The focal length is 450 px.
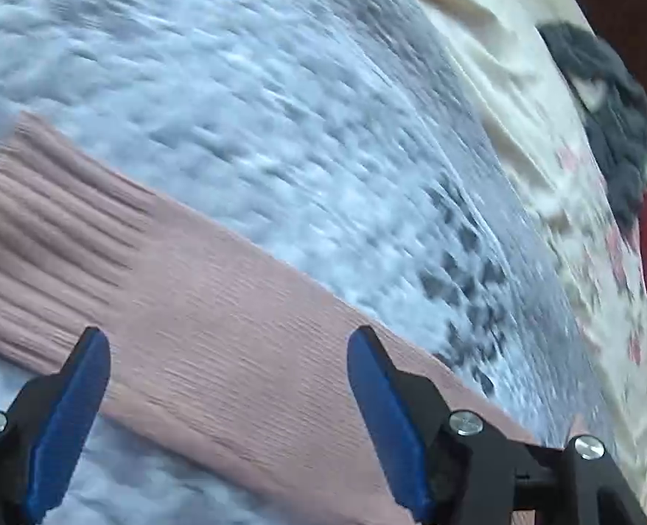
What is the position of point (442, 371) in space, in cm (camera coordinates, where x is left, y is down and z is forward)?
(-9.4, 8.4, 33.8)

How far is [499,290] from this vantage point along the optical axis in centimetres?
43.7

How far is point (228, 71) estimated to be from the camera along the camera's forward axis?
0.254 meters

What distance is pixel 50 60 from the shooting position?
0.557 ft

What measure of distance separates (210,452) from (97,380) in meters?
0.106

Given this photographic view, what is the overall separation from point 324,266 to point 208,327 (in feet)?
0.301

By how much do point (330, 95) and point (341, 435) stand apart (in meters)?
0.231

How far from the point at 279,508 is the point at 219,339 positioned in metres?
0.096

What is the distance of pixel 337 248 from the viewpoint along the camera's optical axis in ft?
0.939

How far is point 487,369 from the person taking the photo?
16.03 inches

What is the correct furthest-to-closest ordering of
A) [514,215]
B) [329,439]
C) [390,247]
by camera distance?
[514,215] > [390,247] > [329,439]

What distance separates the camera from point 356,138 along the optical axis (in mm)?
326

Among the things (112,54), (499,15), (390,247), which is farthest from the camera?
(499,15)

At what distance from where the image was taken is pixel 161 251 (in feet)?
0.646

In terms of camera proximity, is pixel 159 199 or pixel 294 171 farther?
pixel 294 171

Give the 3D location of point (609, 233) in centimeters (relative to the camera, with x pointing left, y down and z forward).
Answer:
(-66.3, -4.9, 88.7)

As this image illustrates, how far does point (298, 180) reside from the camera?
275 millimetres

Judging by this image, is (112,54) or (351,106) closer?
(112,54)

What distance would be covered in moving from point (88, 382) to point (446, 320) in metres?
0.309

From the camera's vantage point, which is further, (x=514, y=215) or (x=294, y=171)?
(x=514, y=215)

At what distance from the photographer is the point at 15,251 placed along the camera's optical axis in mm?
147

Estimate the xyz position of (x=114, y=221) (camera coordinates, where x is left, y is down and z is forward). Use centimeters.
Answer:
(9.1, -1.7, 18.3)

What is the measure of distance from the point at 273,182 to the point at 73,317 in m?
0.141
